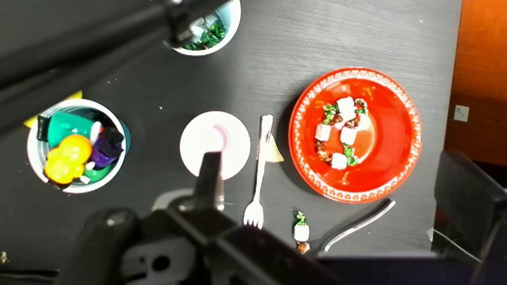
Question: Ignore everything else; how wide is the red bowl at pixel [399, 164] (inches)? Leave out the unit.
Answer: 7.0

Question: How long would a straight line from the different blue cup at pixel [33, 155] to the fork at pixel [259, 171] be (inches)? Leave out the unit.
Answer: 10.8

Question: Give the depth of the red bowl at pixel [399, 164] relative to the camera. (in inches) Leave out the unit.
Answer: 20.9

Question: From the camera's point of view, which is nearer: the different blue cup at pixel [33, 155] or the single sweet at pixel [302, 233]?
Answer: different blue cup

